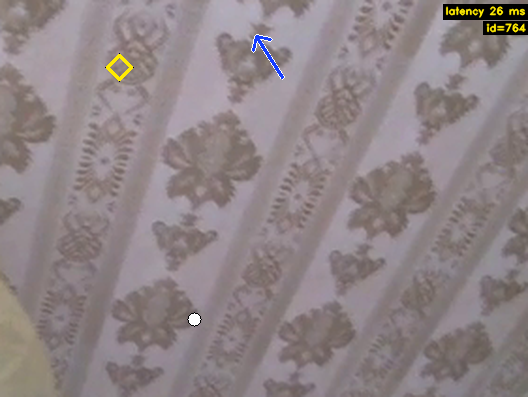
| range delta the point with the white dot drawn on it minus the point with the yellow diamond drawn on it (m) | 0.120 |
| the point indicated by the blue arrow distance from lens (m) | 0.462 |
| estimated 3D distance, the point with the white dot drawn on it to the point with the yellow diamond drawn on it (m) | 0.213 |
